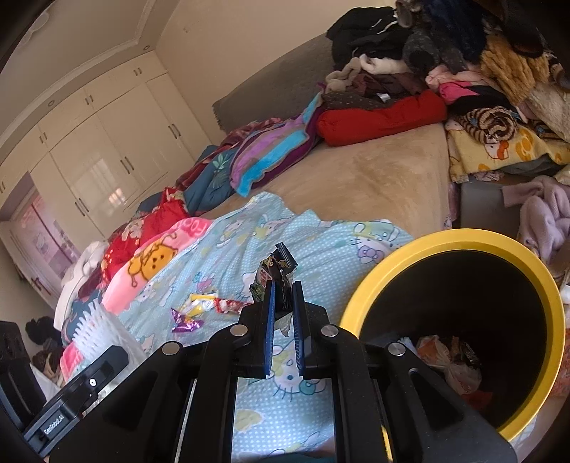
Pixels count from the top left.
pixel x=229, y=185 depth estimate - 98.3 centimetres
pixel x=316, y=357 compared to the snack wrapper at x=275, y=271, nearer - pixel x=316, y=357
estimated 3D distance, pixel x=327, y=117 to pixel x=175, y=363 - 85.4 centimetres
